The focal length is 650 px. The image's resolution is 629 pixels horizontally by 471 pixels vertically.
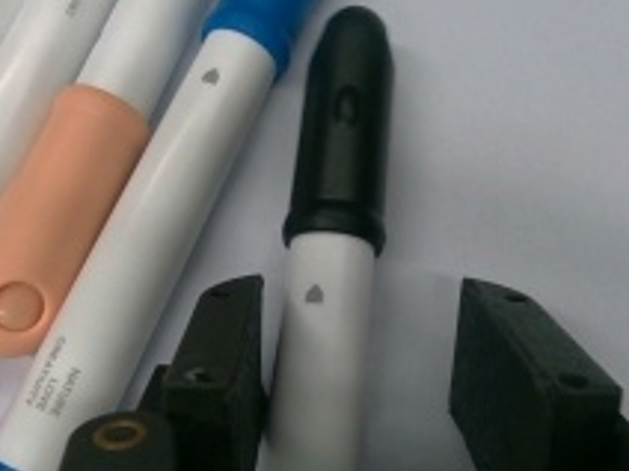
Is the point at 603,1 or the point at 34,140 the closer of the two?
the point at 34,140

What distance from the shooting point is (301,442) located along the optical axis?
8.5 centimetres

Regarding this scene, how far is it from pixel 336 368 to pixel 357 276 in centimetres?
1.4

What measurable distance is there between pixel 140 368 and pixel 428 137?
0.231 ft

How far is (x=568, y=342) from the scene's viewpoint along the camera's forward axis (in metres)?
0.076

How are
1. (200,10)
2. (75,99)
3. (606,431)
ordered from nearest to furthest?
(606,431) < (75,99) < (200,10)

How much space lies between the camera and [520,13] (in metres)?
0.140

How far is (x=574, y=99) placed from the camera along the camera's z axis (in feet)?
0.437

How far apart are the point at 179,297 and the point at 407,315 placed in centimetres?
4.2

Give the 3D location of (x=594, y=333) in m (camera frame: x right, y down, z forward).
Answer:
(0.050, 0.018, 0.116)

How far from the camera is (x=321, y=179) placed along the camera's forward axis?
9.6cm

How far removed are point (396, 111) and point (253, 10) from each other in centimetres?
3.4

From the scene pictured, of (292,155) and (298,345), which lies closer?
(298,345)

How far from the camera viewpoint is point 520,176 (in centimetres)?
12.7

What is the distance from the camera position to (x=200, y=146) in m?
0.117

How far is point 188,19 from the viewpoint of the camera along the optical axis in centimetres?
13.5

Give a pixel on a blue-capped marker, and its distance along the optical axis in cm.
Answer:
(158,250), 11.1 cm

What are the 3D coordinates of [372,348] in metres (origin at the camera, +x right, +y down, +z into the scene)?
(0.010, 0.020, 0.116)
